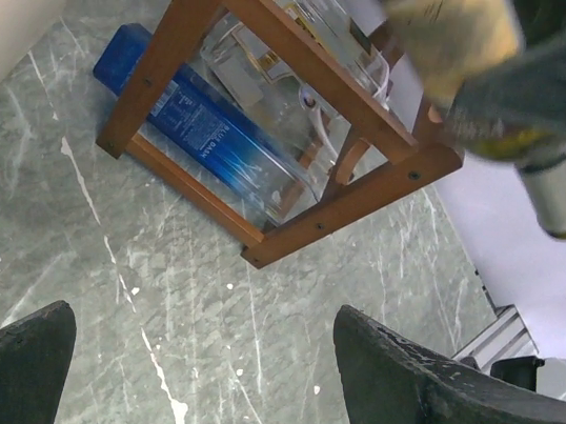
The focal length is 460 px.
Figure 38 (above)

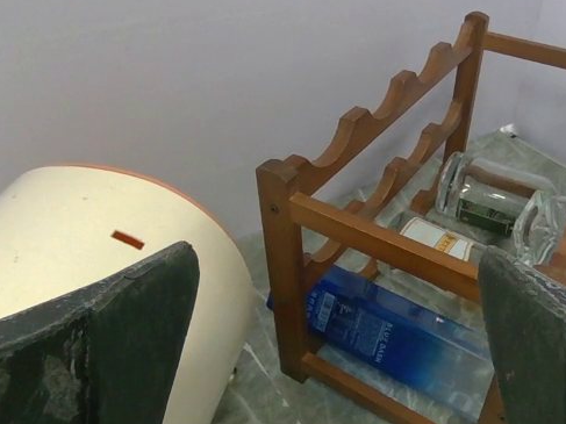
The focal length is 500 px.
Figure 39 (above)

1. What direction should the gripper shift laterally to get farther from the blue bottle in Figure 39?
Left
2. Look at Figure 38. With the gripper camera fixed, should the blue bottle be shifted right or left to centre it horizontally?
Right
